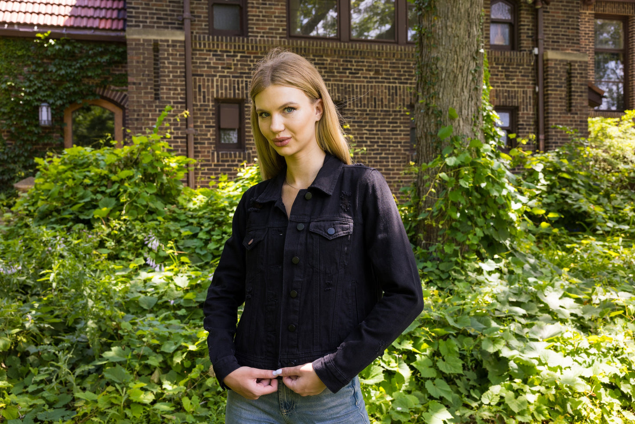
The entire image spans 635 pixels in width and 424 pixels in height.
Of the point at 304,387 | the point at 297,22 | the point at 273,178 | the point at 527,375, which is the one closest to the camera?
the point at 304,387

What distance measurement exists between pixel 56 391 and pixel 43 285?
131cm

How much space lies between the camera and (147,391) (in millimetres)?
2994

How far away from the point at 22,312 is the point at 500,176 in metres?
3.92

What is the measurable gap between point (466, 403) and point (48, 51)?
10770 millimetres

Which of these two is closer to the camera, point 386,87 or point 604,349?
point 604,349

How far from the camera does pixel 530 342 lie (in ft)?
10.8

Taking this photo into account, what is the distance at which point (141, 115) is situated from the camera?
399 inches

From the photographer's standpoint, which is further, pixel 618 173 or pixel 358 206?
pixel 618 173

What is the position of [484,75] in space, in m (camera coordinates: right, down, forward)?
(1.75, -1.42, 5.29)

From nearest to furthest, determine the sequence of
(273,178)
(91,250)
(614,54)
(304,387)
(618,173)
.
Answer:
(304,387) → (273,178) → (91,250) → (618,173) → (614,54)

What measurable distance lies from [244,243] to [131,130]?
9377 millimetres

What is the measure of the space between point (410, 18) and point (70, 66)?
7.56m

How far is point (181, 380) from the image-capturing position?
3.13 m

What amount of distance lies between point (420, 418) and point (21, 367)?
8.17 ft

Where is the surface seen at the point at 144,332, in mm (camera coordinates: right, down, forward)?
(-1092, 761, 3191)

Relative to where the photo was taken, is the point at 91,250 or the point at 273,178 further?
the point at 91,250

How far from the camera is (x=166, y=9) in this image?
1023 cm

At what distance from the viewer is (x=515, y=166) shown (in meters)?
5.29

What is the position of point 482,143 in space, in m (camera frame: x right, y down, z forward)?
(1.52, -0.63, 4.64)

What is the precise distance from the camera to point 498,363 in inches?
128

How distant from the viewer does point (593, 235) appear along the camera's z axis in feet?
21.2

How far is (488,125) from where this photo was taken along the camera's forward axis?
4.92 meters
